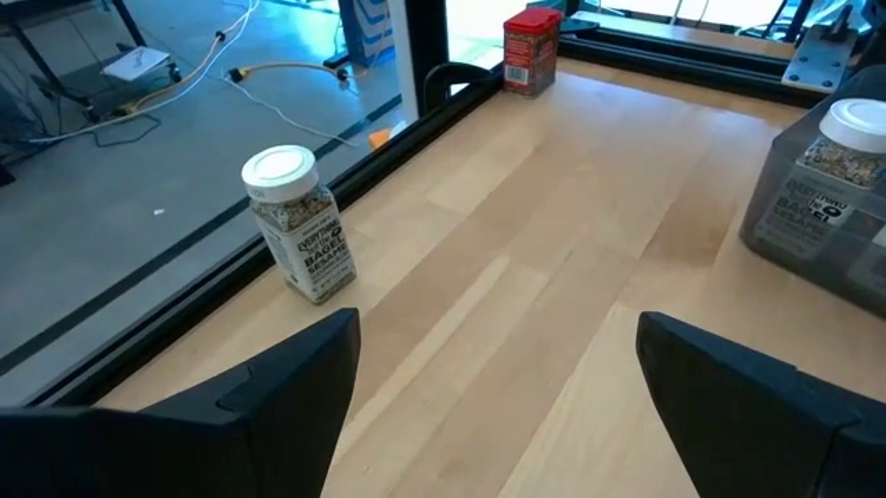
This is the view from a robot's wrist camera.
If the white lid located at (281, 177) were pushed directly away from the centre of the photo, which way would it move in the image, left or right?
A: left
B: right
A
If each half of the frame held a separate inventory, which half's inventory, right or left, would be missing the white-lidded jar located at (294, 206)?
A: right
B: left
A
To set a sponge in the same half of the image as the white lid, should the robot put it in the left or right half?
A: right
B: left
B
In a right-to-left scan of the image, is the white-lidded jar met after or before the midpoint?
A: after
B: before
A
